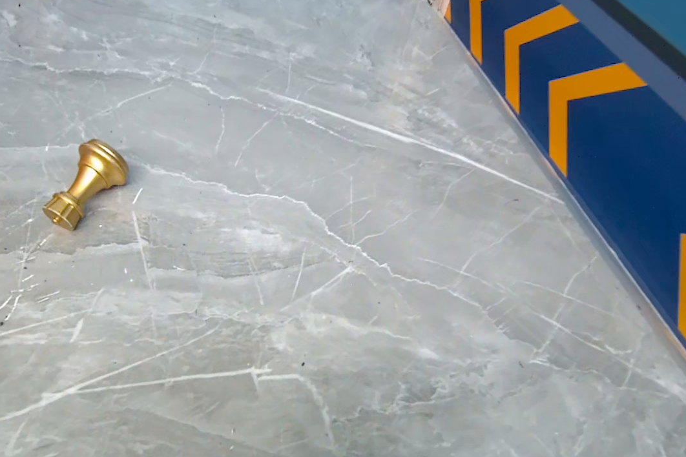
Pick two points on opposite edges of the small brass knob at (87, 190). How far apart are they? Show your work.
Actual span ≈ 4.8 cm
Edge pixels: (65, 229), (112, 148)
Span in pixels = sqrt((112 - 65)^2 + (229 - 148)^2) = 94 px
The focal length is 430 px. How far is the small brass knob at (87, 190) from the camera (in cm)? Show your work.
Distance = focal length * actual span / span in pixels = 430 * 4.8 / 94 = 22.0 cm
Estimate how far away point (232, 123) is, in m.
0.31
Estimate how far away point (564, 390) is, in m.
0.22
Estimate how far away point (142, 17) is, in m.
0.37
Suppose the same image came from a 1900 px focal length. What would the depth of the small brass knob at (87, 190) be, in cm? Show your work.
Distance = focal length * actual span / span in pixels = 1900 * 4.8 / 94 = 97.0 cm
